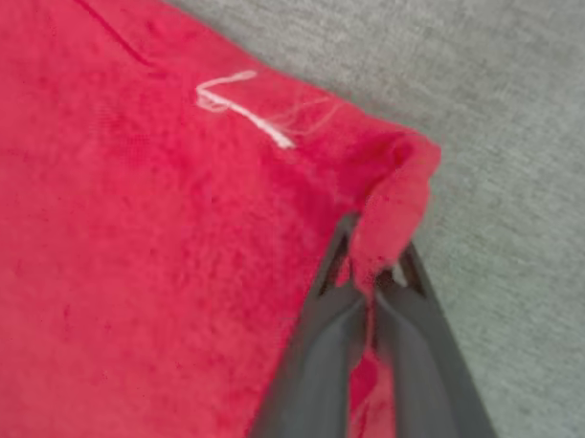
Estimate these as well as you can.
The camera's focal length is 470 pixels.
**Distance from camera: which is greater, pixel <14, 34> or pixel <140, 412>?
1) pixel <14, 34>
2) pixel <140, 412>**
2) pixel <140, 412>

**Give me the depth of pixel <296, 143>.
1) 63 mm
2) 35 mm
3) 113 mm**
3) 113 mm

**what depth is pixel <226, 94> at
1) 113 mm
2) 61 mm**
1) 113 mm

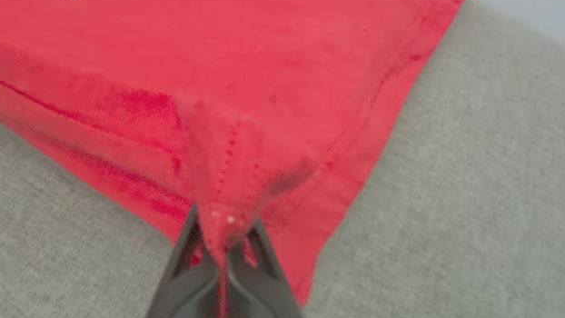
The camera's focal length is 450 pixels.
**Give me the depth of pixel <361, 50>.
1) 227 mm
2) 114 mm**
1) 227 mm

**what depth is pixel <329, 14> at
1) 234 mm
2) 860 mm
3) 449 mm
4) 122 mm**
1) 234 mm

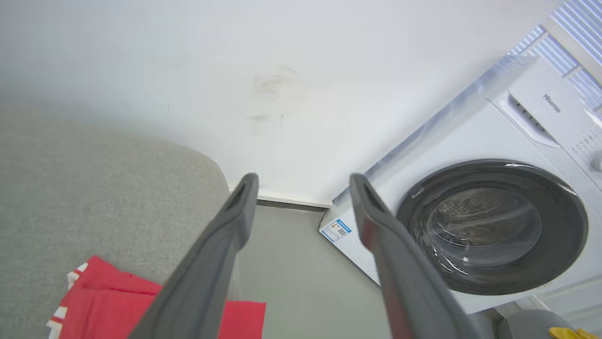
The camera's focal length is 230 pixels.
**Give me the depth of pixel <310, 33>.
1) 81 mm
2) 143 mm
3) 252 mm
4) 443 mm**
4) 443 mm

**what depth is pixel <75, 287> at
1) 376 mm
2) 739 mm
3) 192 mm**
3) 192 mm

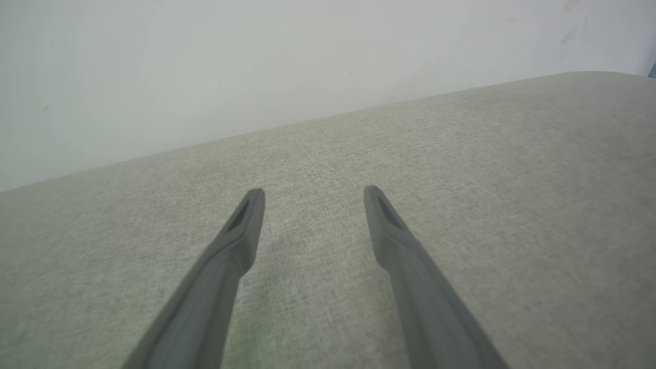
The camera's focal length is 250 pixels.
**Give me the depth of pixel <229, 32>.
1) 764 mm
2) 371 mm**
2) 371 mm

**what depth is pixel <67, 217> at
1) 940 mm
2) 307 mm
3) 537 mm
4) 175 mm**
4) 175 mm

